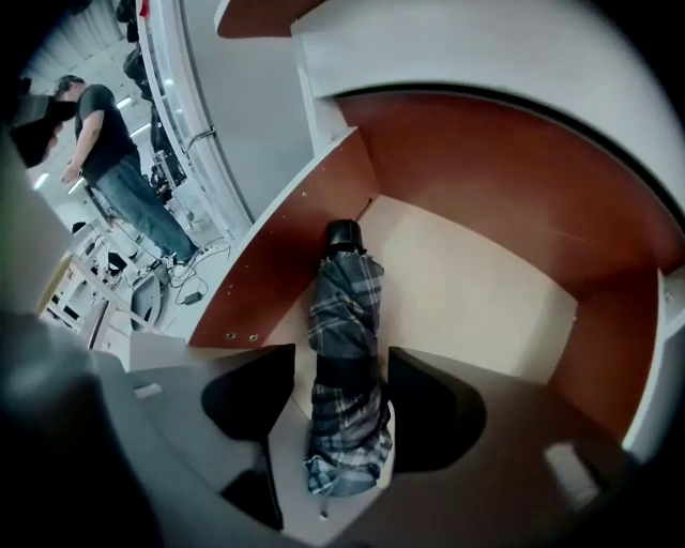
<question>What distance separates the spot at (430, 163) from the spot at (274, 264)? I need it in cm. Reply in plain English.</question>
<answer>~17.8 cm</answer>
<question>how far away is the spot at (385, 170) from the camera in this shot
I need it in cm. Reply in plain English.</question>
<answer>16.6 cm.</answer>
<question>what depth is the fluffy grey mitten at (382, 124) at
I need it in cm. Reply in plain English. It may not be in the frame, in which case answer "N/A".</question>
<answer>N/A</answer>
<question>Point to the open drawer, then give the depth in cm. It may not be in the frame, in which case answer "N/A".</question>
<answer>(284, 262), 16.2 cm</answer>
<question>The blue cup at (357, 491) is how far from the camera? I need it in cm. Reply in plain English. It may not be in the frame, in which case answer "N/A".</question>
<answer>N/A</answer>
